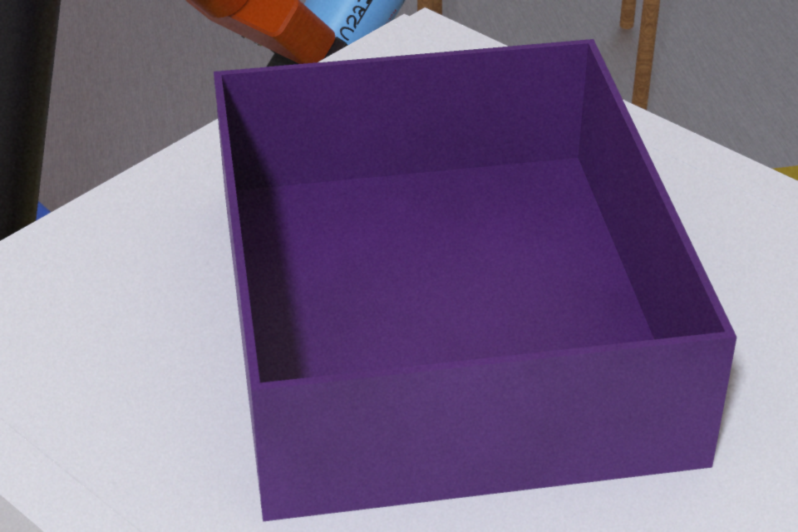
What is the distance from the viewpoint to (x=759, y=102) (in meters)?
2.84

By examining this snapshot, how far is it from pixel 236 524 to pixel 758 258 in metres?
0.20

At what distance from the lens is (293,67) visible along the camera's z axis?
513 millimetres

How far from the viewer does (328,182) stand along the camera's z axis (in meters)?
0.54

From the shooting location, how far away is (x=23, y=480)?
0.44 metres

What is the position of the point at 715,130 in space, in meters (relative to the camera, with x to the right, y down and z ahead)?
(0.569, -0.243, 2.767)

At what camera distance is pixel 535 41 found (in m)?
3.00

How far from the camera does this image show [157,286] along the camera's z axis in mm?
506

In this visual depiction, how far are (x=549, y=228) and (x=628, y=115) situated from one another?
5.3 cm

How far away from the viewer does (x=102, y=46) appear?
2.99 meters

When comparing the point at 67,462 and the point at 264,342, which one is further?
the point at 264,342

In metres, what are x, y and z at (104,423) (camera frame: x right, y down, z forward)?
(-0.088, 0.047, 0.458)

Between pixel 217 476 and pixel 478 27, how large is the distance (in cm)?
266.4

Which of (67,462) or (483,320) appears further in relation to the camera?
(483,320)

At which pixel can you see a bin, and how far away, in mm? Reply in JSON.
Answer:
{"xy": [456, 267], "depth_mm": 508}

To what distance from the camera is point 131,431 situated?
1.494 ft

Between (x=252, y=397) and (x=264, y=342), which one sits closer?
(x=252, y=397)

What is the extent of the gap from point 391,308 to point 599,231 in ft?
0.27
